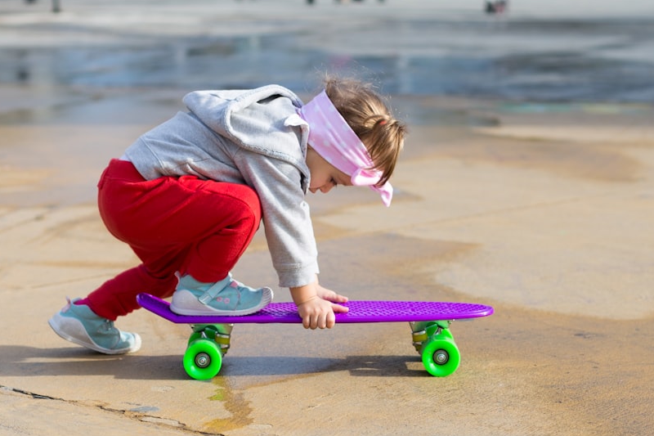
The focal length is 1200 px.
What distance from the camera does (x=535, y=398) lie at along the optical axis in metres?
3.07

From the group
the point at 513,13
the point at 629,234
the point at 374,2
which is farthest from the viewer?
the point at 374,2

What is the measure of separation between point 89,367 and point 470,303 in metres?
1.21

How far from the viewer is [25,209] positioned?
17.6ft

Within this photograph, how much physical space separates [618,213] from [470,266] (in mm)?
1141

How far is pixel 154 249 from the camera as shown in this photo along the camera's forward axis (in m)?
3.34

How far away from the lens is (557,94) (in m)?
9.35

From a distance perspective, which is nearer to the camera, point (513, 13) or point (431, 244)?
point (431, 244)

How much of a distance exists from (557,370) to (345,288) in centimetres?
101

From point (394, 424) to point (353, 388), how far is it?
0.28m

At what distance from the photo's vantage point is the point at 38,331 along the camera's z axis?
3686 millimetres

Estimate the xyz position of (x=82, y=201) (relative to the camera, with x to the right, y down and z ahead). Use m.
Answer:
(-1.11, -0.07, 5.52)

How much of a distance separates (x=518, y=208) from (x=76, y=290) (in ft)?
7.04

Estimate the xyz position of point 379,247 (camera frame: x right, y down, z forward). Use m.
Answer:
(0.20, 0.11, 4.67)

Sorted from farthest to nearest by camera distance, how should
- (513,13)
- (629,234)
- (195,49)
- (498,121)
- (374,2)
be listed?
(374,2)
(513,13)
(195,49)
(498,121)
(629,234)

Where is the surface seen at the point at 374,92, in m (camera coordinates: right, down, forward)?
(0.12, -0.33, 3.19)

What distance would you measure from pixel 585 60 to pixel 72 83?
4.95m

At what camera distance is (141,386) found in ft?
10.5

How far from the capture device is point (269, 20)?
17.5 m

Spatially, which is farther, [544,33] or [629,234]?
[544,33]

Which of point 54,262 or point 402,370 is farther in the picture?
point 54,262

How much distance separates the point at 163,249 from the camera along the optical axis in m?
3.34

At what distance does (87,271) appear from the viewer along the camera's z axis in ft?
14.3
